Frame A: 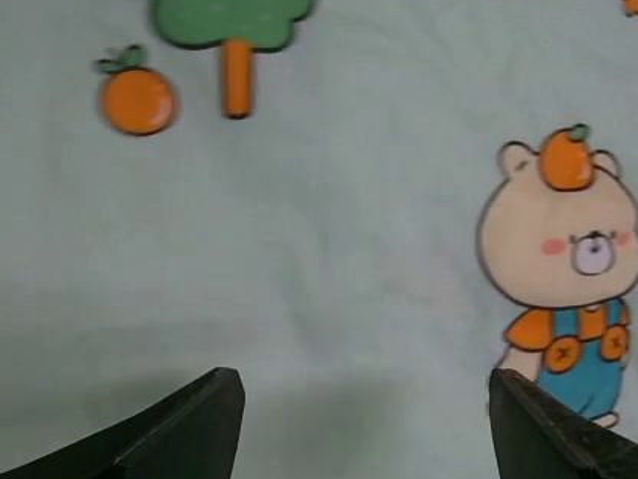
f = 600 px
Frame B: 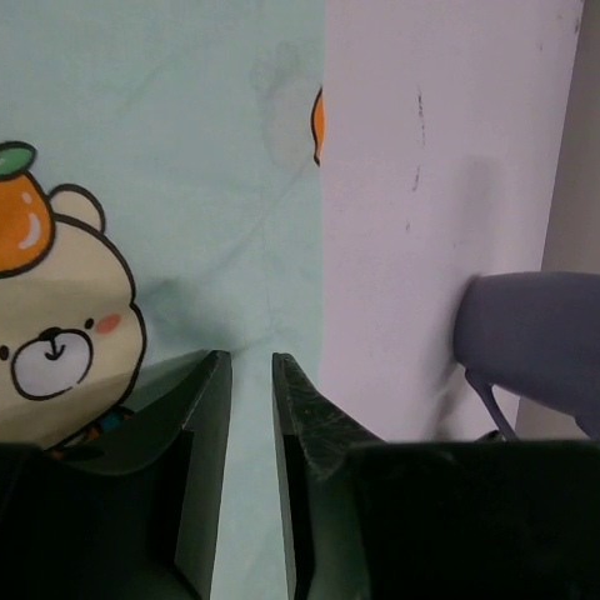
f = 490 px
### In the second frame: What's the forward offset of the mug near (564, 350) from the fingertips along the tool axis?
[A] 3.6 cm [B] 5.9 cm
[B] 5.9 cm

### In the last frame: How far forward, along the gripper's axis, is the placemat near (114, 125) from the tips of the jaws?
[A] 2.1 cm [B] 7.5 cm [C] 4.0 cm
[A] 2.1 cm

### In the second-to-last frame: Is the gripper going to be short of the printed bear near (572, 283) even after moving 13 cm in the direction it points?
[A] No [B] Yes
[A] No

